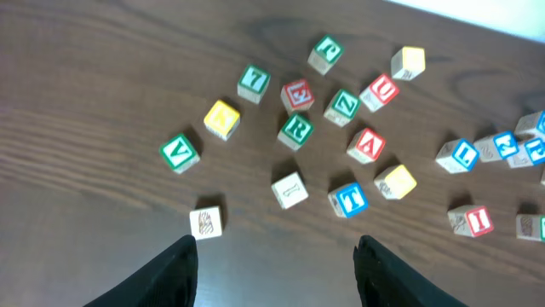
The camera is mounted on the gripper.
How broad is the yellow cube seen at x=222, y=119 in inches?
1.3 in, roughly.
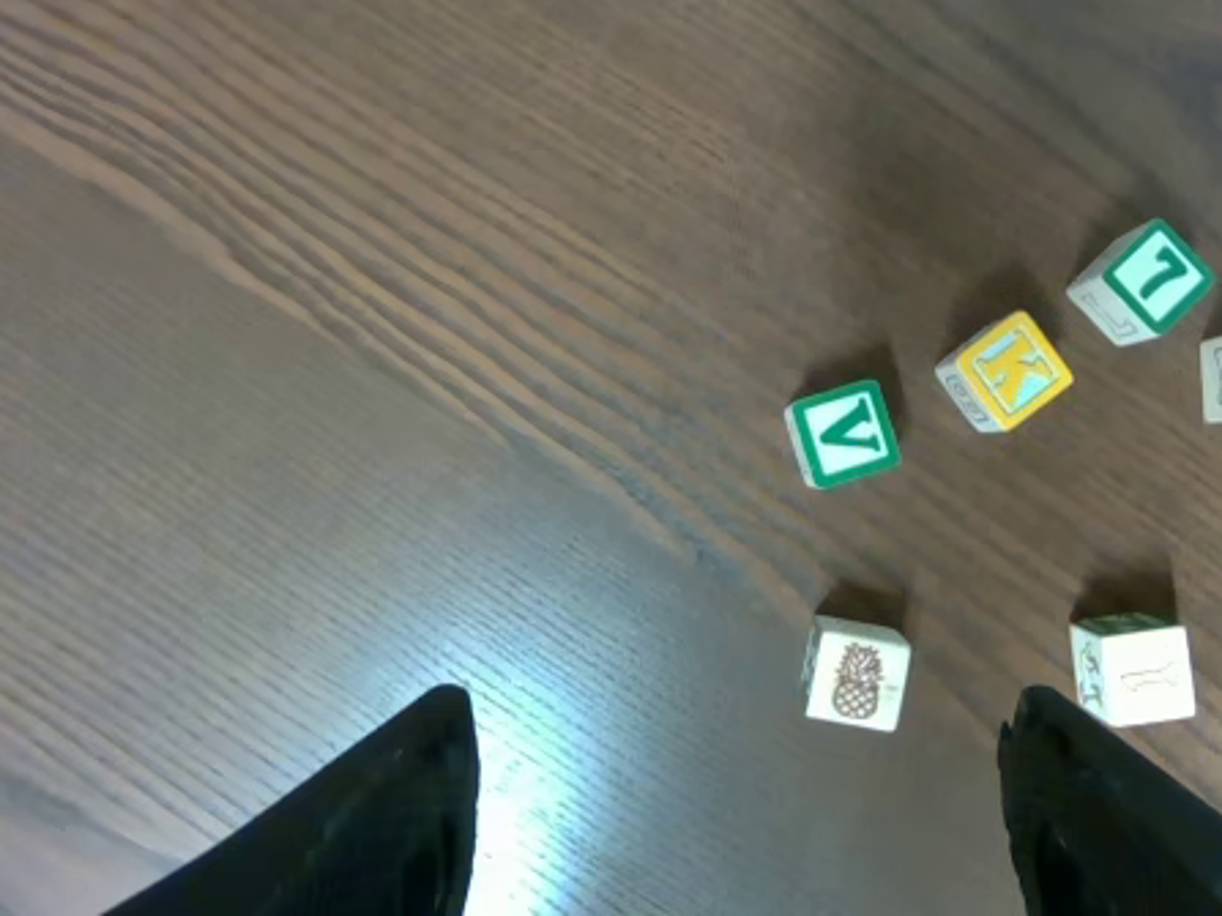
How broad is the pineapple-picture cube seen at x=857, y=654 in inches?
1.3 in, roughly.
